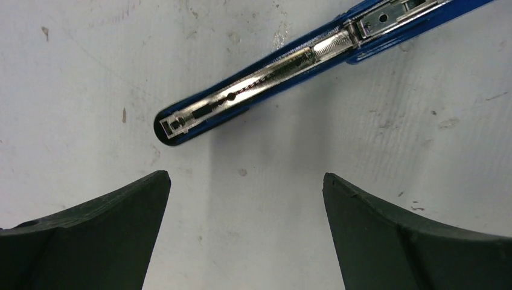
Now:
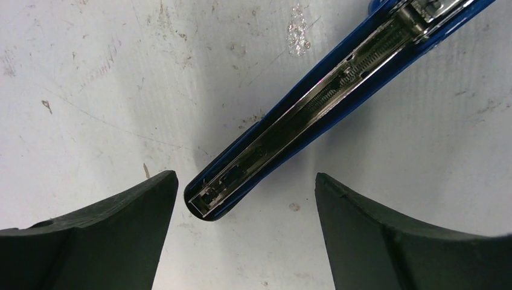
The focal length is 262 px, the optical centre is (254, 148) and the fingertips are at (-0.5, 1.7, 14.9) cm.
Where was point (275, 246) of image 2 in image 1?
[217, 204]
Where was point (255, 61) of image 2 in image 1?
[244, 50]
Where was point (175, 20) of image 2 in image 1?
[192, 0]
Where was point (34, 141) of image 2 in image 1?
[17, 61]
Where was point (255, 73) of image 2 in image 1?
[242, 59]
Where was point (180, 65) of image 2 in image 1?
[185, 35]
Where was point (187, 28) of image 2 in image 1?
[200, 10]
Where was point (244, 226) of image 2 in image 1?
[196, 171]
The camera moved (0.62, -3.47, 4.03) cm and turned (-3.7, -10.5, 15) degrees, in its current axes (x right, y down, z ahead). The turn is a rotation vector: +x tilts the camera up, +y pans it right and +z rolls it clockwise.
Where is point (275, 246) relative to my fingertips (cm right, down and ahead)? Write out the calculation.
Match in image 1: (217, 204)
Lens distortion: small
Without the rotation = (217, 204) rotated by (3.7, 10.5, -15) degrees = (278, 188)
Shift in y = 188 − 246 = -58 px
Pixels from centre = 188 − 148 = 40 px
Depth = (focal length × move down − pixels from centre × move ahead) / shift = (262 × (-3.47) − 40 × 4.03) / (-58) = (-909.14 − 161.2) / (-58) = -1070.34 / (-58) = 18.5 cm
Right of the camera = (x − centre x) × depth / focal length = (275 − 254) × 18.5 / 262 = 1.5 cm
Down from the camera = (y − centre y) × depth / focal length = (246 − 148) × 18.5 / 262 = 6.9 cm
Offset = (right, down, depth) − fingertips = (1.5, 6.9, 18.5) − (-0.5, 1.7, 14.9) = (2.0, 5.2, 3.6) cm
Is that point where the fingertips would close? no
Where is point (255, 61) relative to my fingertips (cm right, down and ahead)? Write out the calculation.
Match in image 1: (244, 50)
Lens distortion: small
Without the rotation = (244, 50) rotated by (3.7, 10.5, -15) degrees = (264, 30)
Shift in y = 30 − 61 = -31 px
Pixels from centre = 30 − 148 = -118 px
Depth = (focal length × move down − pixels from centre × move ahead) / shift = (262 × (-3.47) − (-118) × 4.03) / (-31) = (-909.14 − (-475.54)) / (-31) = -433.6 / (-31) = 14.0 cm
Right of the camera = (x − centre x) × depth / focal length = (255 − 254) × 14.0 / 262 = 0.1 cm
Down from the camera = (y − centre y) × depth / focal length = (61 − 148) × 14.0 / 262 = -4.6 cm
Offset = (right, down, depth) − fingertips = (0.1, -4.6, 14.0) − (-0.5, 1.7, 14.9) = (0.6, -6.3, -0.9) cm
Is that point where the fingertips would close? no
